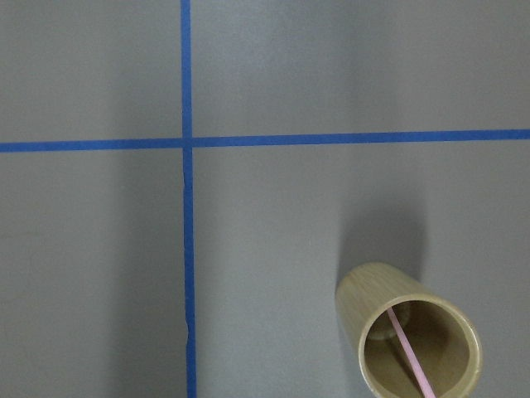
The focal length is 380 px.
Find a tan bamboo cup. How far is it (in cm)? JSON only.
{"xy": [442, 336], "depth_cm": 29.8}
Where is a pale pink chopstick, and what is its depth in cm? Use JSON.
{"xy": [416, 368], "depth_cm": 26.8}
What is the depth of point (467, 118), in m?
0.373
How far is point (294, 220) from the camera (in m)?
0.382
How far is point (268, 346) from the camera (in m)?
0.384
